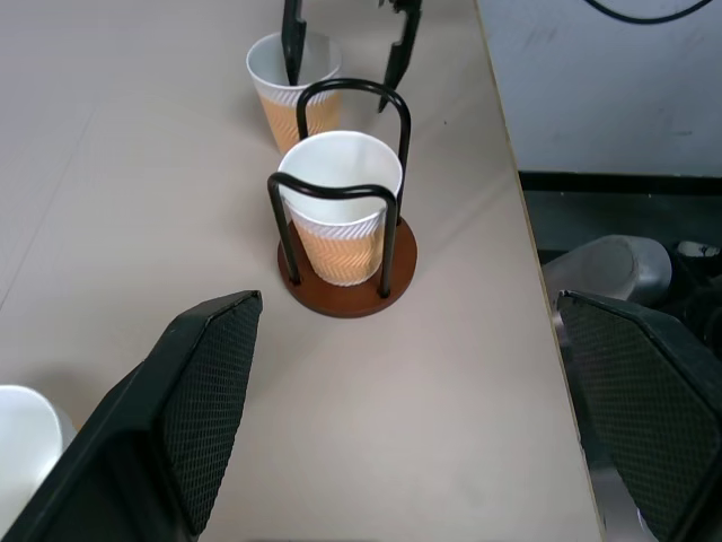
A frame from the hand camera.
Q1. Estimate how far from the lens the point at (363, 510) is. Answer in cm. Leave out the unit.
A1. 25.9

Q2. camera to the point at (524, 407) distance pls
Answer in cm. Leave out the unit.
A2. 28.7

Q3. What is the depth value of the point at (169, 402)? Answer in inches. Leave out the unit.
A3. 2.4

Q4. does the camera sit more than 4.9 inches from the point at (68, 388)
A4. yes

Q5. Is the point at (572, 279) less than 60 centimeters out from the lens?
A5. yes

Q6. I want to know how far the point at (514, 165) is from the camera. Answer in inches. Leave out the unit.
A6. 15.2

